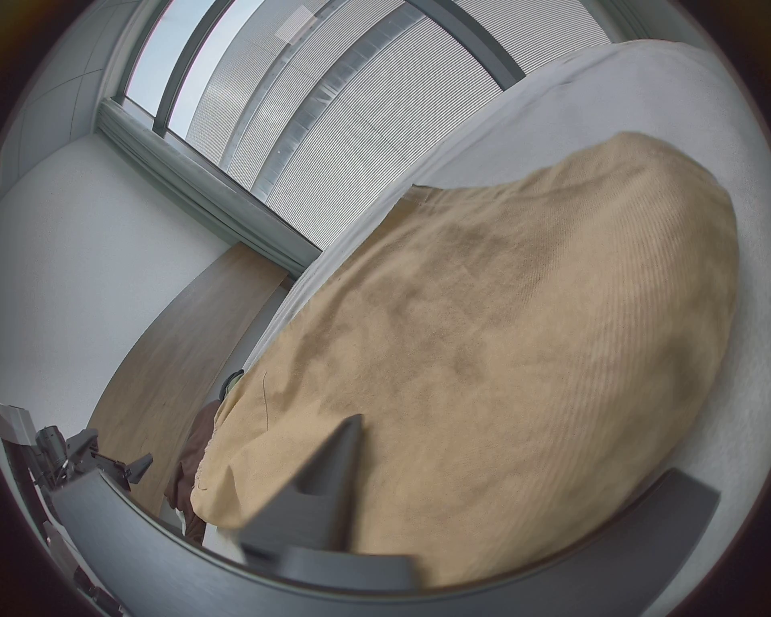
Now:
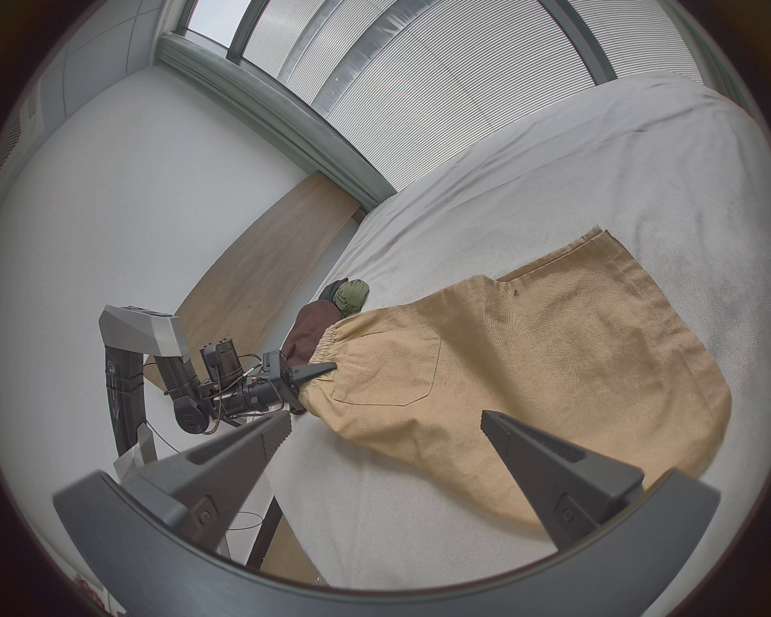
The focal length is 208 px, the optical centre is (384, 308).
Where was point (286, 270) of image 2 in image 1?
[203, 358]
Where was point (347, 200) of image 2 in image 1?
[273, 269]
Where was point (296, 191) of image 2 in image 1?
[215, 266]
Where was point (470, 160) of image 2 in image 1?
[380, 200]
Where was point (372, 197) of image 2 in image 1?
[299, 263]
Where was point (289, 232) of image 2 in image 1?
[206, 313]
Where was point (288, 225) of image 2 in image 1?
[205, 305]
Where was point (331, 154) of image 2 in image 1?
[248, 223]
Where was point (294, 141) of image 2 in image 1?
[211, 213]
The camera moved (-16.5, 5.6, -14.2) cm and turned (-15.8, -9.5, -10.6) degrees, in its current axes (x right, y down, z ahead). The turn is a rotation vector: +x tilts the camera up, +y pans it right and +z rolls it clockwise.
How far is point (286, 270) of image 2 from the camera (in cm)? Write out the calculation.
Same point in image 1: (203, 358)
Lens distortion: too large to triangulate
Depth by eye ≈ 99.0 cm
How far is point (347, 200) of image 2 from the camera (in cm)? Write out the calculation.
Same point in image 1: (273, 269)
Lens distortion: too large to triangulate
Depth by eye ≈ 132.1 cm
